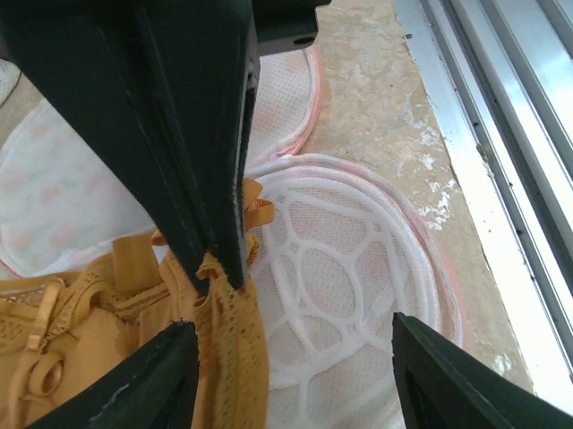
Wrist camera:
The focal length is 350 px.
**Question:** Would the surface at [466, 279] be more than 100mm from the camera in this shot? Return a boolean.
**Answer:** true

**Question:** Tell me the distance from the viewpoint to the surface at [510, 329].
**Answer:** Approximately 169mm.

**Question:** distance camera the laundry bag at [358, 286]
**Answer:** It's about 194mm away.

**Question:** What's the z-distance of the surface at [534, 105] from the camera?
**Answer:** Roughly 203mm.

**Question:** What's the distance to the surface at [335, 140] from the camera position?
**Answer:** The surface at [335, 140] sits about 234mm away.

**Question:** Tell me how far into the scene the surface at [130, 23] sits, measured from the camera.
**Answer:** I'd estimate 72mm.

